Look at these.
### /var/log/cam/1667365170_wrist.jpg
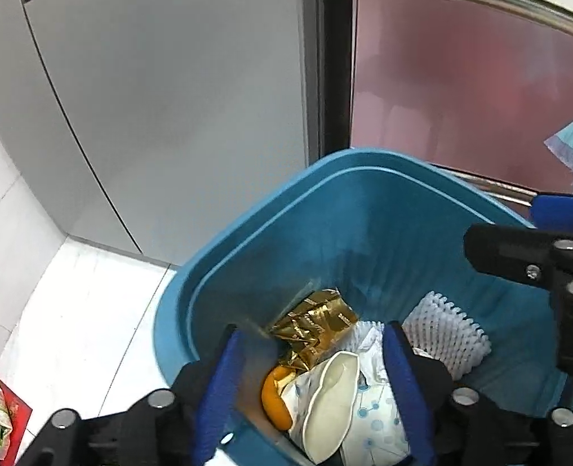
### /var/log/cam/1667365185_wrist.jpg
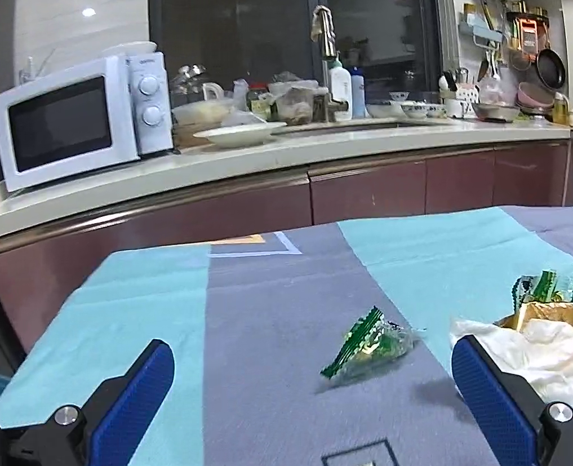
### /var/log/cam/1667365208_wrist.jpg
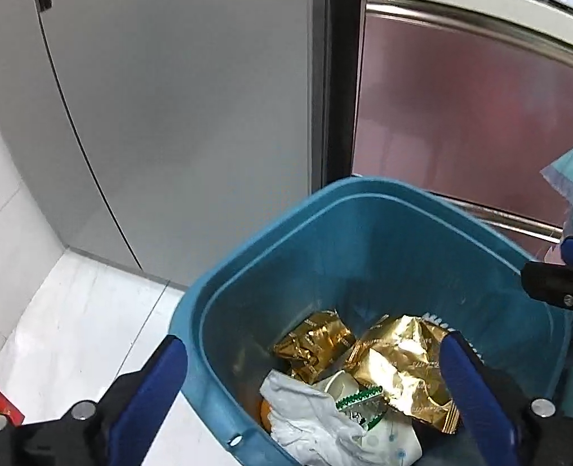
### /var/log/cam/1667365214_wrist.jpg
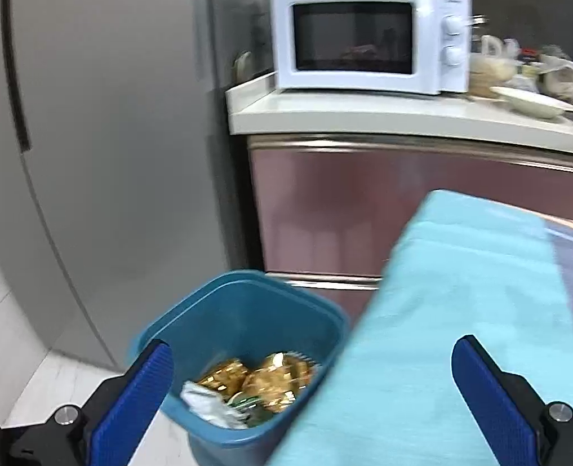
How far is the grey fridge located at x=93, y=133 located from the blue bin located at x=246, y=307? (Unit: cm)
52.4
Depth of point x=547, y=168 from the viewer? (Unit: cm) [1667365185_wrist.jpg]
120.0
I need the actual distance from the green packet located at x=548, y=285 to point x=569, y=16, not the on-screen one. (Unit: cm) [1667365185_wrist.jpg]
228.7
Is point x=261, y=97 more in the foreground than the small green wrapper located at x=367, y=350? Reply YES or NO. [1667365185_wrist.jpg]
NO
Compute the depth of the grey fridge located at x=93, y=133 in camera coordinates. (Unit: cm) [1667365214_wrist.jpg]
65.6
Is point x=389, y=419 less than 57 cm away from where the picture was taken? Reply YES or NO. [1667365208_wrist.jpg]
YES
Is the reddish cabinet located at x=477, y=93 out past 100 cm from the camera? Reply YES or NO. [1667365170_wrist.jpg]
NO
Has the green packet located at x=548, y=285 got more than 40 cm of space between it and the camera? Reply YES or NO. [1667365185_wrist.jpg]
NO
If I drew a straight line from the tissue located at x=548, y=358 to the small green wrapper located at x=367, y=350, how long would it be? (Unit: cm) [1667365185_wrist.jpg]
13.3
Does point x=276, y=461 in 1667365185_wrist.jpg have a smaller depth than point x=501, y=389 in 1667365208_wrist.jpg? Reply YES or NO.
NO
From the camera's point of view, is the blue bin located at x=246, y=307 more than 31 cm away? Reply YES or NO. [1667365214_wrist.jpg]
YES
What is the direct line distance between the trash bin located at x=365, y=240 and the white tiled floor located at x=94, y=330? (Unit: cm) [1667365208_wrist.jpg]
105.0
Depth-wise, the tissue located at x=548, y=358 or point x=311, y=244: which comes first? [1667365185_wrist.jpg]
tissue located at x=548, y=358
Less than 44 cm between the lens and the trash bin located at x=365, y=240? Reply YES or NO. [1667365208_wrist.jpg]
YES
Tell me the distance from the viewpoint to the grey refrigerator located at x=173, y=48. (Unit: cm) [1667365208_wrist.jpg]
49.6
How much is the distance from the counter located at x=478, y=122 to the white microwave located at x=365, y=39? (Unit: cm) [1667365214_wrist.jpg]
31.5
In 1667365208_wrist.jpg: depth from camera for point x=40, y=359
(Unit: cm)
92.2
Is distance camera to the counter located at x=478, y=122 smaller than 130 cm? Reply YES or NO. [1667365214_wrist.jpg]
YES
